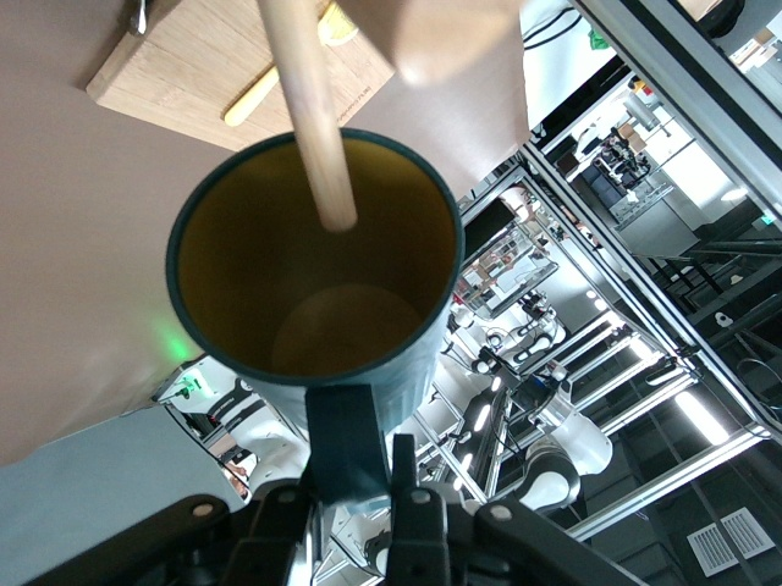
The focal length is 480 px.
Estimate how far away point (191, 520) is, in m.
0.10
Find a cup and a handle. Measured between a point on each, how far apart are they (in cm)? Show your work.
Cup: pixel (299, 305), depth ≈ 21.3 cm
Handle: pixel (288, 18), depth ≈ 9.3 cm
Offset in the image plane ≈ 6.2 cm
Depth offset = 21.3 − 9.3 = 12.0 cm
Total distance = √(offset in the image plane² + depth offset²) = √(6.2² + 12.0²) = 13.5 cm
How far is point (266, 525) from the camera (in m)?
0.10
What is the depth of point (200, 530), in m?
0.10
